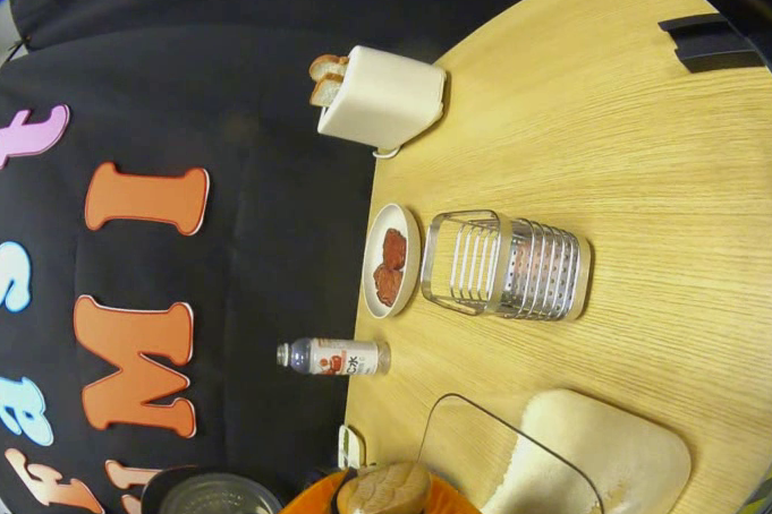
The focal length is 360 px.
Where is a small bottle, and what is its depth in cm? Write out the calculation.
Pixel: (334, 358)
Edge pixels: (277, 354), (388, 360)
Size in pixels = √((388 - 277)² + (360 - 354)²) = 111 px
Physical size ≈ 18.5 cm
Depth = focal length × physical size / size in pixels = 360 × 18.5 / 111 = 60.0 cm
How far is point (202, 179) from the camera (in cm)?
68.8
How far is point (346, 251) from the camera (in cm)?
82.9
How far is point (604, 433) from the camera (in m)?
0.205
